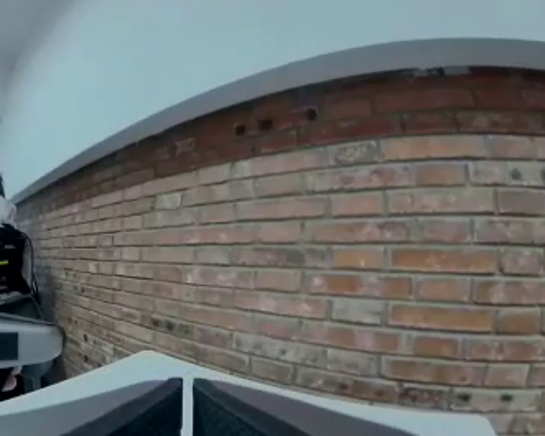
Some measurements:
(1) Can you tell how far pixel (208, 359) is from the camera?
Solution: 64.7 centimeters
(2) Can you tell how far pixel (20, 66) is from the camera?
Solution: 142.0 centimeters
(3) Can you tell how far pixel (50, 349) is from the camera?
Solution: 10.5 centimeters
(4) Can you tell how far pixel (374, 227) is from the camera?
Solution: 57.2 centimeters
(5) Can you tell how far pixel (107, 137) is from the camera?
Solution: 72.7 centimeters
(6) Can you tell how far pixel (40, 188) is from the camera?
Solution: 107.8 centimeters
